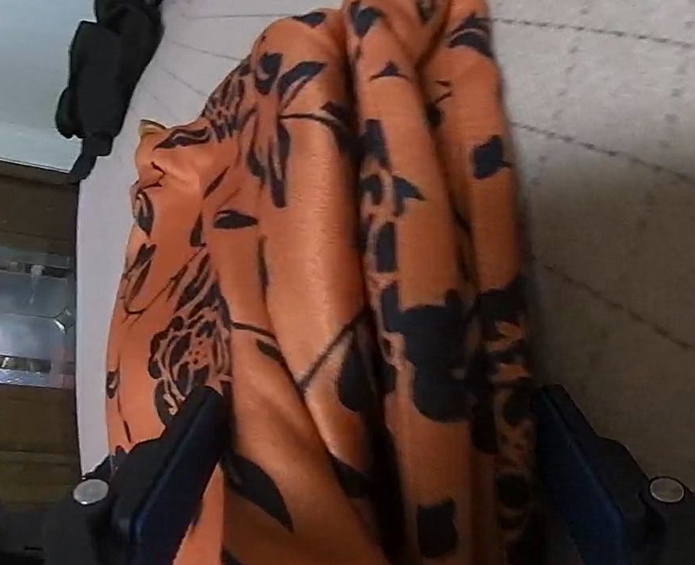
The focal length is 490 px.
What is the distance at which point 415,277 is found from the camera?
3.85 inches

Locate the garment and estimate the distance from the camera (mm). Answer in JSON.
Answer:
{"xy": [363, 255], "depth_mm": 105}

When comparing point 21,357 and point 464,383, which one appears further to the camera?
point 21,357

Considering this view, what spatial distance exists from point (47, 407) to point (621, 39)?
53.27 inches

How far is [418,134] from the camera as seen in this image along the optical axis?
0.349 ft

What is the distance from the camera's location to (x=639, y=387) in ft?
0.266

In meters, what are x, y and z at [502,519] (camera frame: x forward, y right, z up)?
(0.096, 0.033, -0.053)

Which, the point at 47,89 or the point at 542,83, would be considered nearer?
the point at 542,83

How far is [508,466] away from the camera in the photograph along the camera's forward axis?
9.8 cm

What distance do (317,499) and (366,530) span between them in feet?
0.039

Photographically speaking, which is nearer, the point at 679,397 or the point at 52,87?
the point at 679,397

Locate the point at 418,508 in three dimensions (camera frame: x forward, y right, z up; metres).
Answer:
(0.090, 0.014, -0.045)

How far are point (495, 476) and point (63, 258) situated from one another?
1.386m

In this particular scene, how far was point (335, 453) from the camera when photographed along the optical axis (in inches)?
3.82

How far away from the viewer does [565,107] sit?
99mm

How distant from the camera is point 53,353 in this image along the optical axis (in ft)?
3.702

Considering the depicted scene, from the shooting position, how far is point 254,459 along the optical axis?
0.099 meters

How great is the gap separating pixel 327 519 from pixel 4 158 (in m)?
1.469
